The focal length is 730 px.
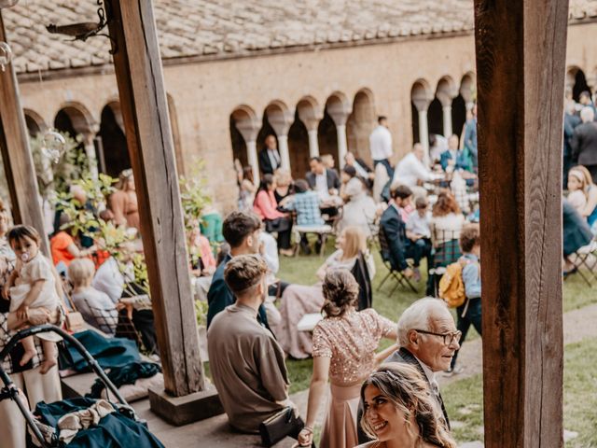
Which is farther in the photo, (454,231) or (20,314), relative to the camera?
(454,231)

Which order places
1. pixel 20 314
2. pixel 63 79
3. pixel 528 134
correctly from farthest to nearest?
pixel 63 79
pixel 20 314
pixel 528 134

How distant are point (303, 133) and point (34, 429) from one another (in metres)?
15.8

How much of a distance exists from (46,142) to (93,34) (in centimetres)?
156

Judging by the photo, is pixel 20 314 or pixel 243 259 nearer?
pixel 243 259

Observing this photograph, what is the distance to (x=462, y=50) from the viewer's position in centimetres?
1786

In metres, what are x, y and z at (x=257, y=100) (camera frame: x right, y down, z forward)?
(-0.84, -2.55, 14.99)

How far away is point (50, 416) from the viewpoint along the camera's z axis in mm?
3467

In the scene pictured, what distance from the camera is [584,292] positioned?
7961 millimetres

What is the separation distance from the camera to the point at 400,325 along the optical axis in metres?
3.12

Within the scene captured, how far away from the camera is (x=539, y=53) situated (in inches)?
78.2

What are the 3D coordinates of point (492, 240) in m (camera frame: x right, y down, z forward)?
(0.57, 0.05, 2.16)

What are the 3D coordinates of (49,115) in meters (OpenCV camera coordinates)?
(-4.38, -1.91, 12.81)

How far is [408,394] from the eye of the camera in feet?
7.79

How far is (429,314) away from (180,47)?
11697 millimetres

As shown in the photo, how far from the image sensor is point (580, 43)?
60.8 ft

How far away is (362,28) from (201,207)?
10.6m

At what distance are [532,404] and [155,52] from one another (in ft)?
9.19

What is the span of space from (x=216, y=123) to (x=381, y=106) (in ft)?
14.1

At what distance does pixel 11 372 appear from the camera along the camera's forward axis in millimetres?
4625

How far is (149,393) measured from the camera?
15.9 ft

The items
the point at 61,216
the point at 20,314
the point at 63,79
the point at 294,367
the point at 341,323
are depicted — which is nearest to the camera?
the point at 341,323

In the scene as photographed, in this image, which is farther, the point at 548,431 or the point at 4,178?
the point at 4,178
